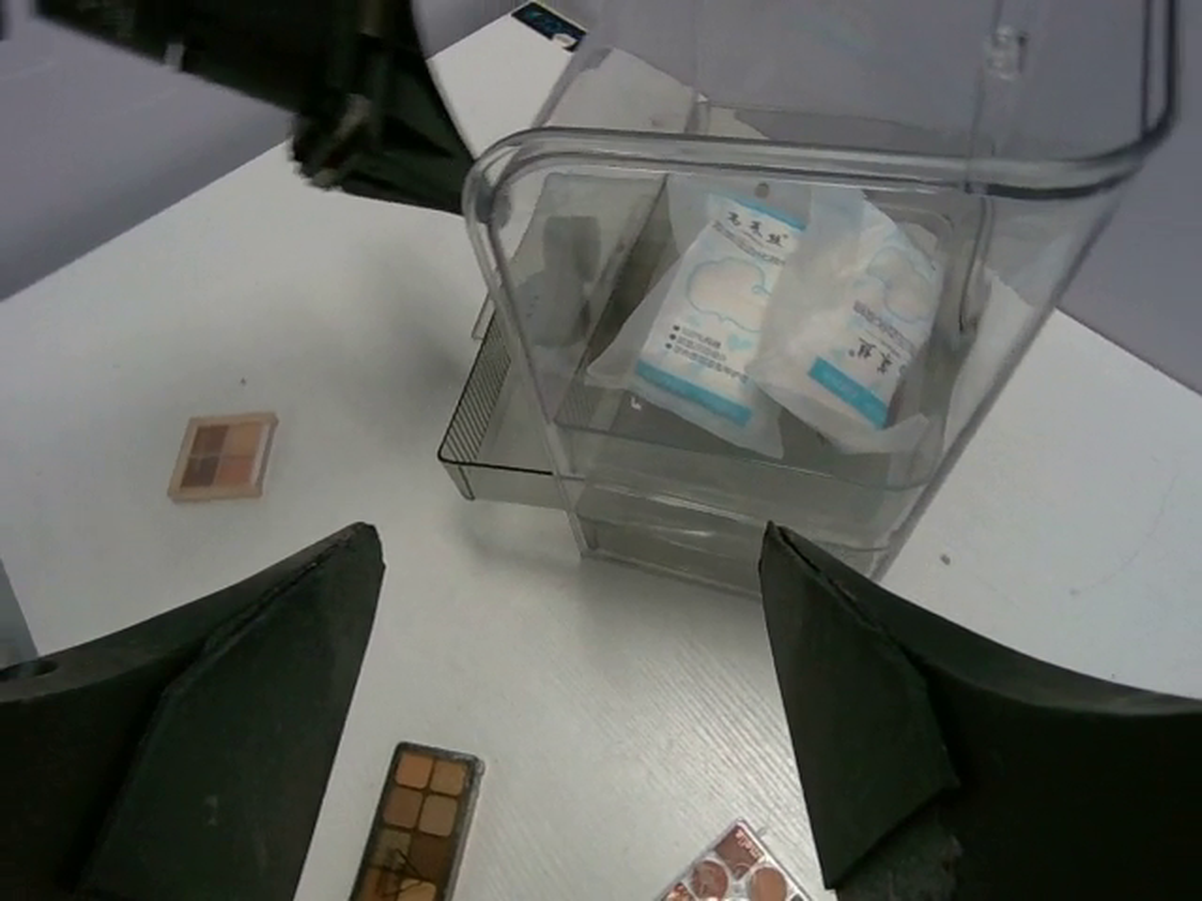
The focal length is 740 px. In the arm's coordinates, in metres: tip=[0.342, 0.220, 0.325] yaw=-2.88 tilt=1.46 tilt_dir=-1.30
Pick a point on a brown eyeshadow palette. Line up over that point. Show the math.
Brown eyeshadow palette: at (737, 868)
Spot straight below the gripper: (638, 788)
Error right in the picture ≈ 0.051 m
Error up in the picture ≈ -0.039 m
Picture right, in the arm's axes = (cos(yaw), sin(yaw)) = (cos(-2.88), sin(-2.88)) = (-0.966, -0.259)
Picture up, in the arm's axes = (-sin(yaw), cos(yaw)) = (0.259, -0.966)
Move = error right * picture right + error up * picture up = 0.051 * (-0.966, -0.259) + (-0.039) * (0.259, -0.966) = (-0.059, 0.024) m
Goal = tip + move = (0.342, 0.220) + (-0.059, 0.024) = (0.283, 0.244) m
Distance to move = sqrt((-0.059)^2 + 0.024^2) = 0.064 m
Lined up already (within 0.02 m)? 0.064 >= 0.02, so no
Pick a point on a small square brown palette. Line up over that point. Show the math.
Small square brown palette: at (423, 815)
Spot straight below the gripper: (638, 788)
Error right in the picture ≈ -0.120 m
Error up in the picture ≈ -0.014 m
Picture right, in the arm's axes = (cos(yaw), sin(yaw)) = (cos(-2.88), sin(-2.88)) = (-0.966, -0.259)
Picture up, in the arm's axes = (-sin(yaw), cos(yaw)) = (0.259, -0.966)
Move = error right * picture right + error up * picture up = -0.120 * (-0.966, -0.259) + (-0.014) * (0.259, -0.966) = (0.112, 0.045) m
Goal = tip + move = (0.342, 0.220) + (0.112, 0.045) = (0.454, 0.265) m
Distance to move = sqrt(0.112^2 + 0.045^2) = 0.121 m
Lined up already (within 0.02 m)? 0.121 >= 0.02, so no
